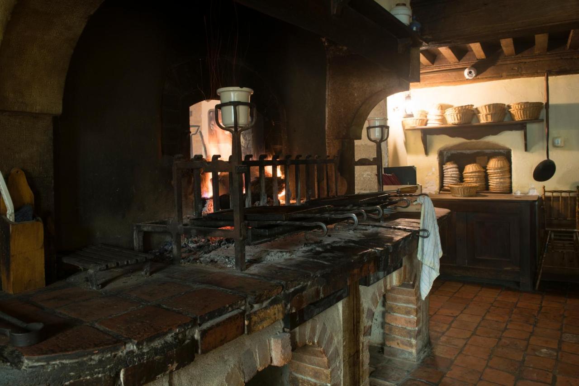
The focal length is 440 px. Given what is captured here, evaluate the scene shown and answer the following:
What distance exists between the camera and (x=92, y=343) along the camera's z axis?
139 centimetres

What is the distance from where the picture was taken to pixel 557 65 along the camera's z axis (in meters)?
5.73

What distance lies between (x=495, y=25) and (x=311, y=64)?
5.74 feet

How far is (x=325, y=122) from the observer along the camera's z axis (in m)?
4.75

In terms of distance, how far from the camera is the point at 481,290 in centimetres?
573

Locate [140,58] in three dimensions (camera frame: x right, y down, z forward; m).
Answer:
(-0.94, -0.84, 2.73)

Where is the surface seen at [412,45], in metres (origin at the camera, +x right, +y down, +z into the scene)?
(1.25, -1.50, 4.44)

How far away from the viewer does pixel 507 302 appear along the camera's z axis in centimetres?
524

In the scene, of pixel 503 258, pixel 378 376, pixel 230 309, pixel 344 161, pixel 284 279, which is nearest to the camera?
pixel 230 309

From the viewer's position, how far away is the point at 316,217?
8.73 ft

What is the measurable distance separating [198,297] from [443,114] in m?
5.67

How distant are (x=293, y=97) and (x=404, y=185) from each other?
1899mm

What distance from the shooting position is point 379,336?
4004 millimetres

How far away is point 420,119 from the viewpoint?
6555 millimetres

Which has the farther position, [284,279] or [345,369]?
[345,369]

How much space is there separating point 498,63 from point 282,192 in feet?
13.0

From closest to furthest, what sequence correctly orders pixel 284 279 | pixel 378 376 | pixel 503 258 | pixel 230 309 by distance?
1. pixel 230 309
2. pixel 284 279
3. pixel 378 376
4. pixel 503 258

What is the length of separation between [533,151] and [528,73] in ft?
3.60

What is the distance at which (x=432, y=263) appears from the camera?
340 cm

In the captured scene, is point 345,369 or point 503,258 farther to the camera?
point 503,258

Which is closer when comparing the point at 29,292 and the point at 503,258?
the point at 29,292

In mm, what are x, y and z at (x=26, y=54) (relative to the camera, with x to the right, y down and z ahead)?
(-1176, -618, 1955)

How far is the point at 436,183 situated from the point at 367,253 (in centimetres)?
464
